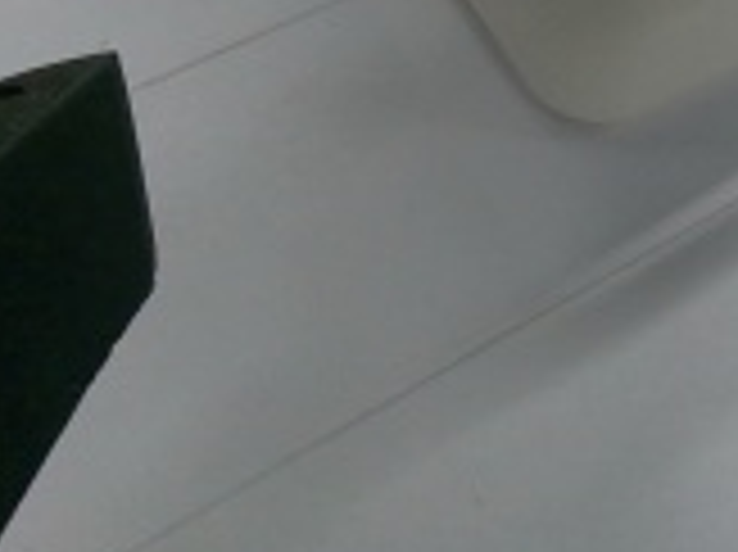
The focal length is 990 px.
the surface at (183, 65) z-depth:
9.1 in
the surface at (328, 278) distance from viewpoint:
8.0 in
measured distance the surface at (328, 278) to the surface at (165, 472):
1.8 in
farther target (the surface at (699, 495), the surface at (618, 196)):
the surface at (618, 196)
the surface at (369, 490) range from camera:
7.3 in
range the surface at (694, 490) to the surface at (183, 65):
5.7 in
